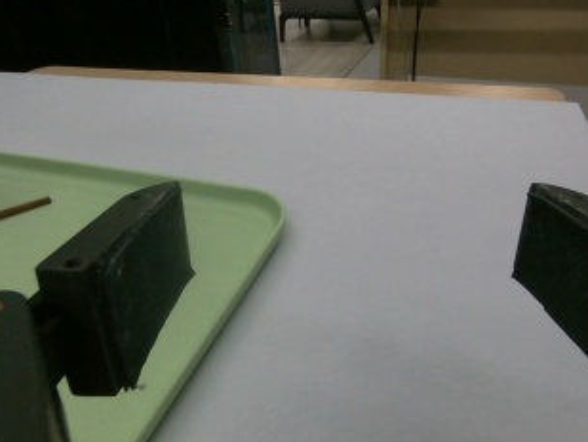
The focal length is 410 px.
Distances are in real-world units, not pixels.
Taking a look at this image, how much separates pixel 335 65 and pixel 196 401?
2.691 metres

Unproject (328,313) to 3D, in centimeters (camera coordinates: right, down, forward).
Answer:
(1.8, 4.6, 20.7)

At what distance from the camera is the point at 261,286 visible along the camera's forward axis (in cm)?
22.9

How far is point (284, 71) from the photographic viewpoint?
263.6 cm

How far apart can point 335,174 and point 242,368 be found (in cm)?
16.9

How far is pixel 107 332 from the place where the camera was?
7.2cm

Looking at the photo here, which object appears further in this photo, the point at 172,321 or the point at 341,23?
the point at 341,23

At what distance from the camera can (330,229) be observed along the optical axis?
0.261 metres

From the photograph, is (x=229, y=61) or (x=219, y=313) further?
(x=229, y=61)

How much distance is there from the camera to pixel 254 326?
8.15 inches

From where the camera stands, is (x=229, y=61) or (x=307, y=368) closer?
(x=307, y=368)

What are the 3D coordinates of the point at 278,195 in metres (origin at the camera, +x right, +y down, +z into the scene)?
(-0.010, -0.018, 0.298)

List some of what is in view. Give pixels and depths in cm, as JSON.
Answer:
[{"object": "tray", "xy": [242, 220], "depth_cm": 26.9}]

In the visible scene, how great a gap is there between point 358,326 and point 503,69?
144.1 centimetres

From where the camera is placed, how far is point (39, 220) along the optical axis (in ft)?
0.972

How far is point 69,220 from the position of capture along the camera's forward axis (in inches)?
11.47

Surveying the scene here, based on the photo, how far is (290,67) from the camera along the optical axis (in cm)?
270.1

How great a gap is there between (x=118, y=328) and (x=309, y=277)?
6.34 inches
